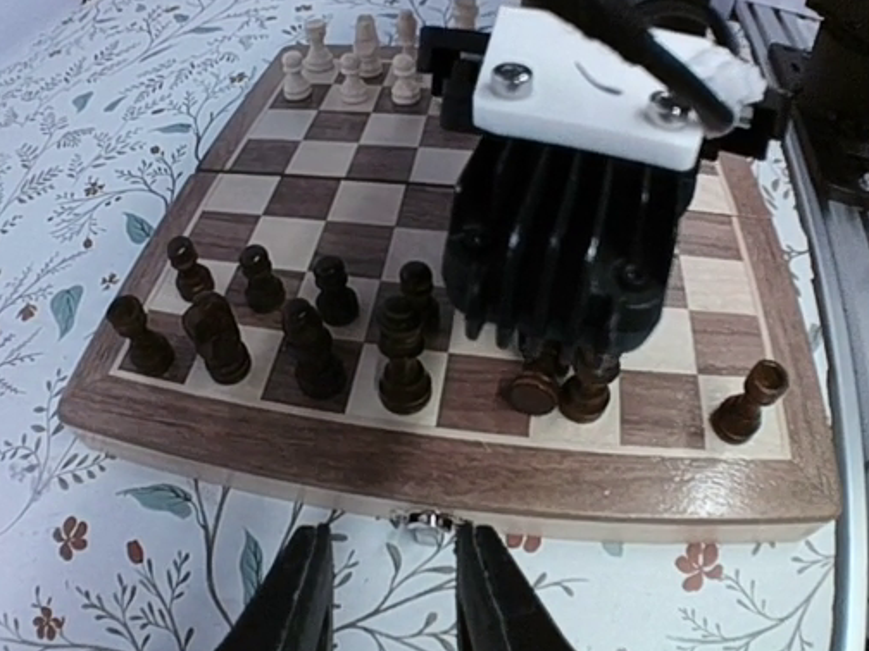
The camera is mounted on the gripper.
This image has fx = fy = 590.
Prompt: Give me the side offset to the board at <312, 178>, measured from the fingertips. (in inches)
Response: For the board at <312, 178>: 1.5 inches to the left.

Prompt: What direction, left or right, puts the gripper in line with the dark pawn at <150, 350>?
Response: Left.

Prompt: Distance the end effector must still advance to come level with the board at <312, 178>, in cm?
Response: About 20.2 centimetres along the axis.

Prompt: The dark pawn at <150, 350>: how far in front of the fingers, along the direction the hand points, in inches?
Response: The dark pawn at <150, 350> is 4.0 inches ahead.

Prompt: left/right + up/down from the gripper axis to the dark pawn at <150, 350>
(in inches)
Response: The in-plane displacement from the gripper axis to the dark pawn at <150, 350> amounts to 3.5 inches to the left and 1.2 inches down.

